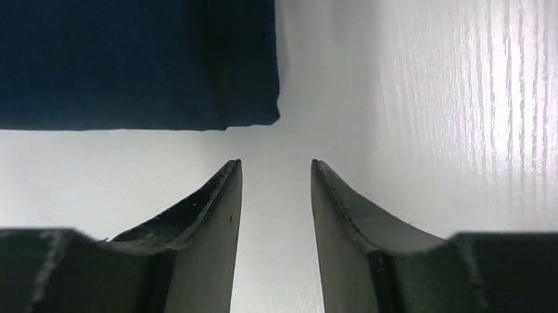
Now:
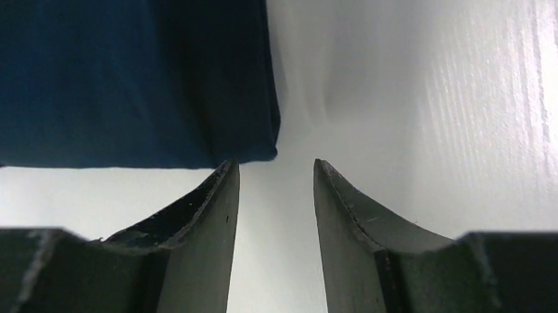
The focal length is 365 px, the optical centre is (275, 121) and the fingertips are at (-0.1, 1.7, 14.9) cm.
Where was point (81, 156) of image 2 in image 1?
[87, 119]
